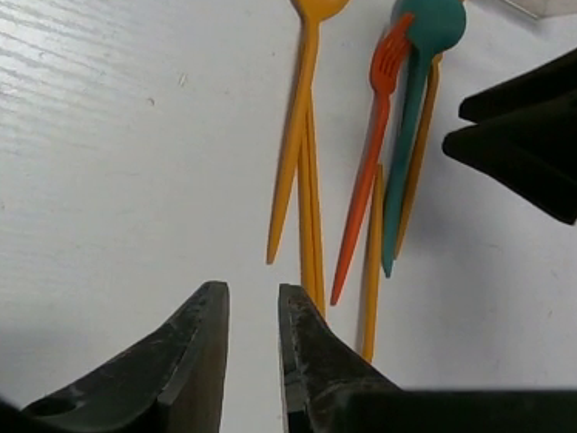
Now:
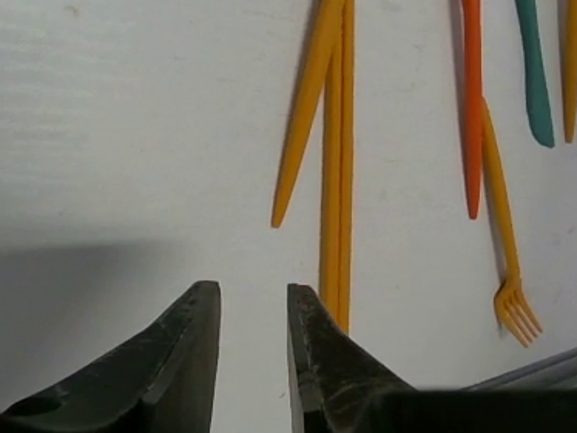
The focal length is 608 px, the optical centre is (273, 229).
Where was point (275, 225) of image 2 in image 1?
[269, 262]
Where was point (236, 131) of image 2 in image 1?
[242, 189]
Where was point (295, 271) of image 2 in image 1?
hidden
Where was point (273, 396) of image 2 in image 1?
[273, 417]
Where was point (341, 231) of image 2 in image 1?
[316, 273]
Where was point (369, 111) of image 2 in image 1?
[328, 188]
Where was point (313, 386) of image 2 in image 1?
on the gripper
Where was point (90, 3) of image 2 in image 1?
[160, 98]
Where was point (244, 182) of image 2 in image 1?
[248, 227]
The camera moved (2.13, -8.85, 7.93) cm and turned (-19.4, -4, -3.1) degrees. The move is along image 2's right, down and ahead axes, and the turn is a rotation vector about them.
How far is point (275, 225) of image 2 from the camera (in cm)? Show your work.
Same point in image 1: (269, 262)
Lens distortion: small
With the camera's turn undone = (269, 262) rotated by (19.4, 4, 3.1) degrees = (317, 52)
Disparity in y = 52 - 225 = -173 px
Pixels from centre = 52 - 229 = -177 px
Depth = (focal length × move down - pixels from centre × move ahead) / disparity = (608 × (-8.85) - (-177) × 7.93) / (-173) = (-5380.8 - (-1403.61)) / (-173) = -3977.19 / (-173) = 23.0 cm
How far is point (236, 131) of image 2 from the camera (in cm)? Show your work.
Same point in image 1: (242, 189)
Lens distortion: small
With the camera's turn undone = (242, 189) rotated by (19.4, 4, 3.1) degrees = (292, -32)
Disparity in y = -32 - 131 = -163 px
Pixels from centre = -32 - 229 = -261 px
Depth = (focal length × move down - pixels from centre × move ahead) / disparity = (608 × (-8.85) - (-261) × 7.93) / (-163) = (-5380.8 - (-2069.73)) / (-163) = -3311.07 / (-163) = 20.3 cm
